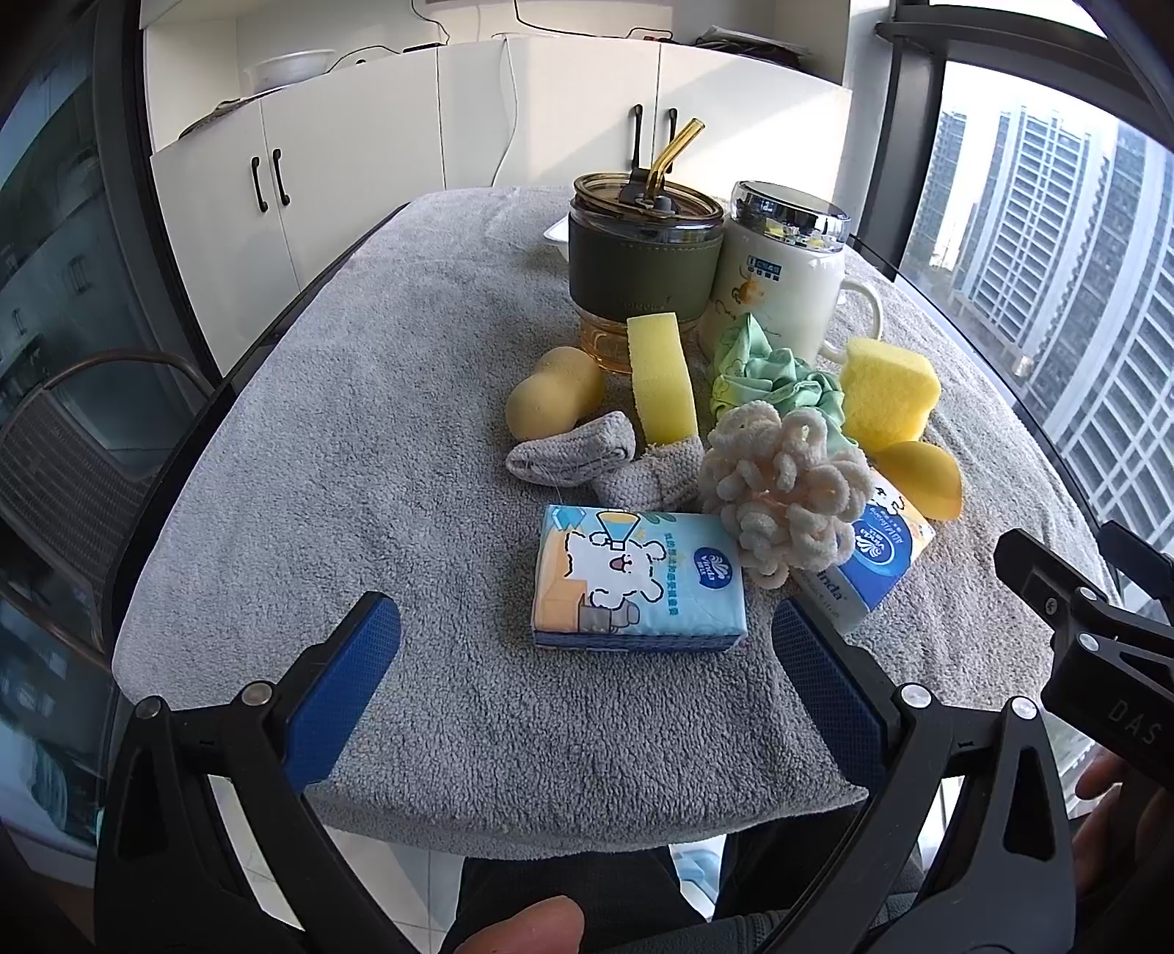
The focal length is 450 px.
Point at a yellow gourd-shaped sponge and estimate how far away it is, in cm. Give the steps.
Position in the image: (551, 392)
Endpoints: (513, 435), (593, 360)
Size in pixels = √((593 - 513)² + (435 - 360)²) = 110 px
Physical size ≈ 5.7 cm
Distance from the camera = focal length · physical size / size in pixels = 450 · 5.7 / 110 = 23.3 cm
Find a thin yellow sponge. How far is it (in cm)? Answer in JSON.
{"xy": [662, 378], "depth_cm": 19.8}
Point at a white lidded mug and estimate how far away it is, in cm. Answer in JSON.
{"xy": [781, 275], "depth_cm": 22.2}
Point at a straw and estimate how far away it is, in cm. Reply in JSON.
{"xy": [662, 161], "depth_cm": 20.6}
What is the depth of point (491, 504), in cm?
21.0
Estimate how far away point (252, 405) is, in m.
0.257
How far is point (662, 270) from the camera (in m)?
0.216
